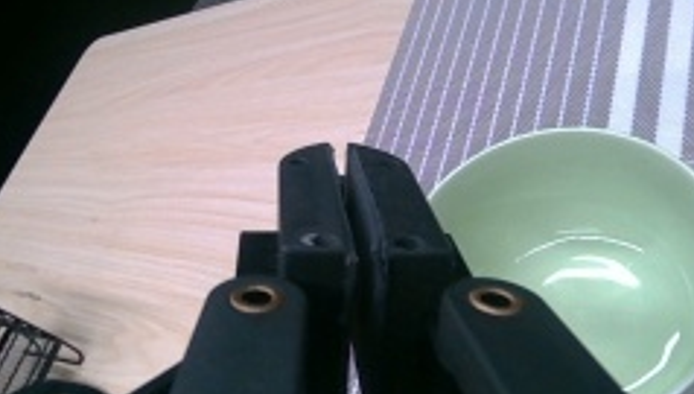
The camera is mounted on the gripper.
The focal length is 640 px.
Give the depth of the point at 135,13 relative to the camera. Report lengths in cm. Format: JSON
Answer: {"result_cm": 155.4}
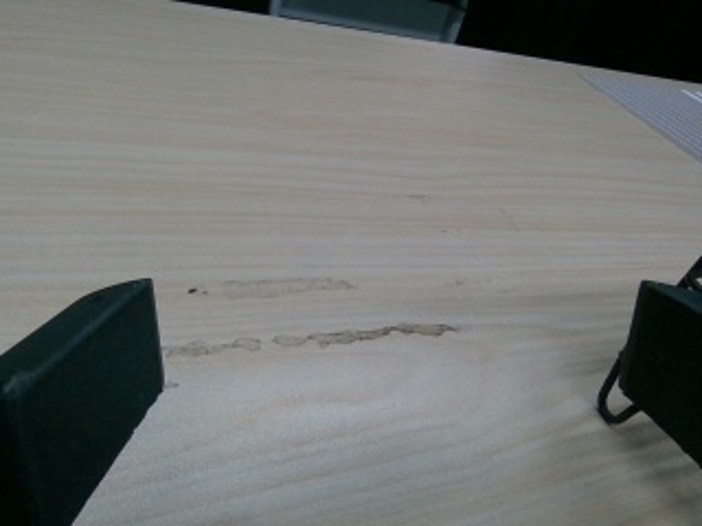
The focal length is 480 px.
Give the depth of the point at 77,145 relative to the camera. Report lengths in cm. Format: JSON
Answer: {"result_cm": 21.0}
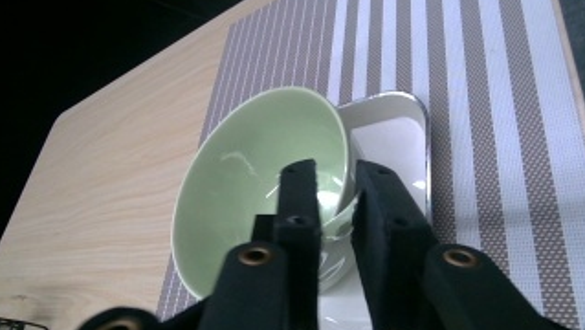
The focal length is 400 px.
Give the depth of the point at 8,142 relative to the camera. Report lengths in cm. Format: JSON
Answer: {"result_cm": 122.6}
